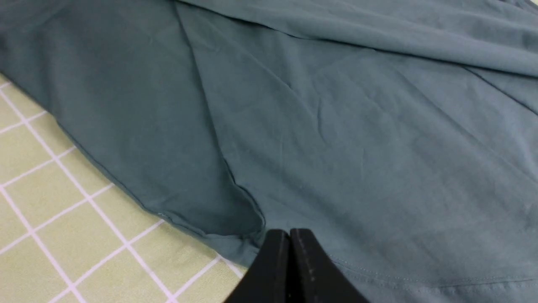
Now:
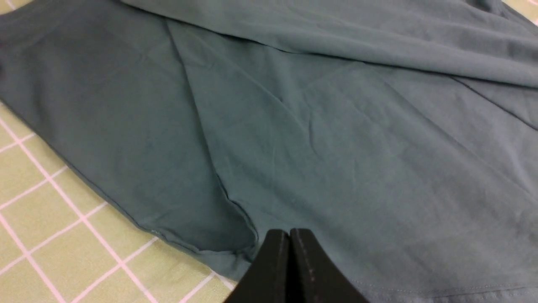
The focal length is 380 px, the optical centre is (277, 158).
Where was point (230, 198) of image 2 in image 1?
[237, 183]
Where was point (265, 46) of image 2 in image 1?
[275, 31]
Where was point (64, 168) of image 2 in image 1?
[71, 149]
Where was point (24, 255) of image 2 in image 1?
[29, 232]
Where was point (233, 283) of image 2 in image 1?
[239, 268]
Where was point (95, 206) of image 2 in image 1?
[101, 187]
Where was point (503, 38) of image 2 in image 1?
[517, 29]
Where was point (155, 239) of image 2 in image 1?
[161, 221]
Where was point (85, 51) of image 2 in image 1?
[92, 32]
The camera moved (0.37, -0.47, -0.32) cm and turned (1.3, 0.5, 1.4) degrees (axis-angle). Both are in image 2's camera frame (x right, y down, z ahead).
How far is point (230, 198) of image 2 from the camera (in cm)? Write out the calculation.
In image 1: (237, 183)
Lens distortion: small
Corrected for the turn = (237, 183) rotated by (-1.3, -0.5, -1.4) degrees = (234, 193)
Disparity in y = 193 - 198 = -5 px, too small to triangulate
Depth: about 28.3 cm
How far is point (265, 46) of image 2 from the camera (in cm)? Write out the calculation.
In image 1: (275, 31)
Lens distortion: small
Corrected for the turn = (275, 31) rotated by (-1.3, -0.5, -1.4) degrees = (269, 41)
Disparity in y = 41 - 46 = -5 px, too small to triangulate
Depth: about 39.8 cm
